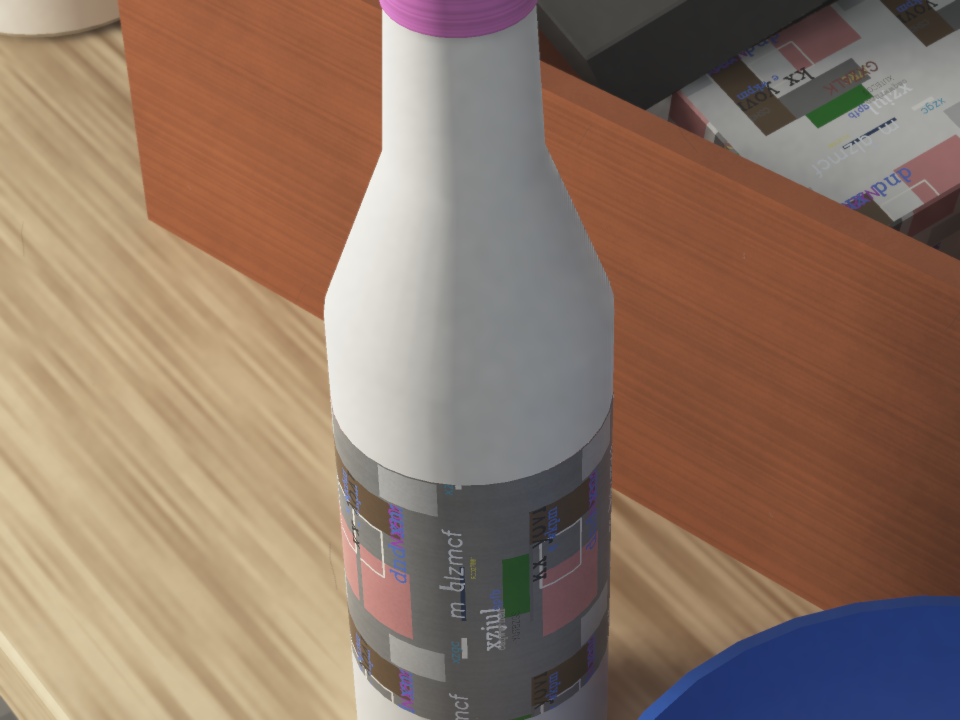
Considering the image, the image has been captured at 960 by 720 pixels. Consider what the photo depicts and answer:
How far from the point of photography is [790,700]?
562 mm

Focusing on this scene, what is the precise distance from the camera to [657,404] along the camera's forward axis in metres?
0.642

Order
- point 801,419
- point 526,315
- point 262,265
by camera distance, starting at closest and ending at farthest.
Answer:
1. point 526,315
2. point 801,419
3. point 262,265

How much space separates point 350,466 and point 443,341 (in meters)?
0.049

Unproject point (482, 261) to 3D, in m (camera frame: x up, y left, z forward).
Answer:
(0.019, 0.000, 0.486)

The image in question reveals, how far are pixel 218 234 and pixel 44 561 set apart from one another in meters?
0.129

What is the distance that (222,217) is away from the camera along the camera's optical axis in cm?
73.7

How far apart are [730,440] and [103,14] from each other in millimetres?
312

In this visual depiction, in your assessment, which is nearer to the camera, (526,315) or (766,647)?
(526,315)

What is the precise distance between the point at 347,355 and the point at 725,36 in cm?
18.6

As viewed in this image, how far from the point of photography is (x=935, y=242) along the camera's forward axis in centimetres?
65.8

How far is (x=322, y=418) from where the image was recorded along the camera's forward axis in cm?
69.8

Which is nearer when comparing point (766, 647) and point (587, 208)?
point (766, 647)

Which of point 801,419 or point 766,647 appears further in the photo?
point 801,419

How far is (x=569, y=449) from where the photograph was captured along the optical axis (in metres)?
0.516

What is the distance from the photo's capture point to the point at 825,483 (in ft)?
2.010

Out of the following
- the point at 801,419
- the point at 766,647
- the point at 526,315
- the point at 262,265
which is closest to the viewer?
the point at 526,315

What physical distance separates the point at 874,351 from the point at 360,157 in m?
0.165

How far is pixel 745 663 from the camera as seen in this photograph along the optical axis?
551mm

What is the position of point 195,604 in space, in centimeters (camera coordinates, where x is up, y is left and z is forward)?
(-6.3, 7.3, 64.6)

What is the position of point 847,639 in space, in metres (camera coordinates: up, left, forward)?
(-0.062, -0.082, 0.560)

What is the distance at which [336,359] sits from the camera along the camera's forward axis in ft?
1.680

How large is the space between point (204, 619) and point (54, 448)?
8.0 cm
